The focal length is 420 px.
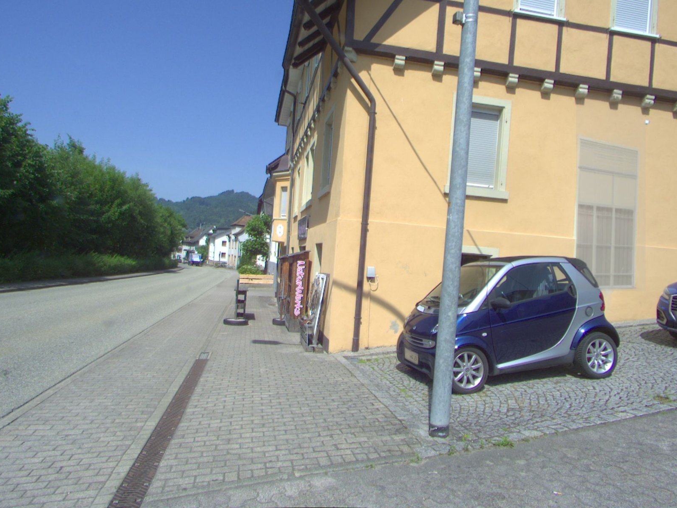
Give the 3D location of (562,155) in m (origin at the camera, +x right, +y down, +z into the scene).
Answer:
(4.37, -1.85, 8.40)

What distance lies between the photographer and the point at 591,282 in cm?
555

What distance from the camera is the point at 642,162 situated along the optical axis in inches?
346

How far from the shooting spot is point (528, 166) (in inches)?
324

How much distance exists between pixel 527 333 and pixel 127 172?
4325 centimetres

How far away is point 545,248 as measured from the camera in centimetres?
829

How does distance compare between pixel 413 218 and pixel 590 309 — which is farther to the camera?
pixel 413 218

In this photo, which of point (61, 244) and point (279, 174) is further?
point (61, 244)

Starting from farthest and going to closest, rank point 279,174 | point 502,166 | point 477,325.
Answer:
point 279,174
point 502,166
point 477,325

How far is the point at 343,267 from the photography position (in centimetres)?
746

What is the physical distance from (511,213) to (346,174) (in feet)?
10.9

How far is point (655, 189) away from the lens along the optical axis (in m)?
8.87

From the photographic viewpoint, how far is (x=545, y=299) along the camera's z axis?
5.27 m

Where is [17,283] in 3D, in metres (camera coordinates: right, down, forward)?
(-14.36, 1.27, 17.84)

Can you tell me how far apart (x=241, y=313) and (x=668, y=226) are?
1040cm

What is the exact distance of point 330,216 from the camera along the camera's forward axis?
8.46 metres

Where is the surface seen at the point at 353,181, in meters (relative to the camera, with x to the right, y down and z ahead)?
(0.27, -1.25, 7.50)

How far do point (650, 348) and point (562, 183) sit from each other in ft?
10.6

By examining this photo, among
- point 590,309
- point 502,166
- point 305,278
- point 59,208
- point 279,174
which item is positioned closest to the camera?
point 590,309

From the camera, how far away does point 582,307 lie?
5.38 meters

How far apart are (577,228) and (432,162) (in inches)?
128

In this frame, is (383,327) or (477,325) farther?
(383,327)

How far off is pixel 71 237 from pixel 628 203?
34279 millimetres
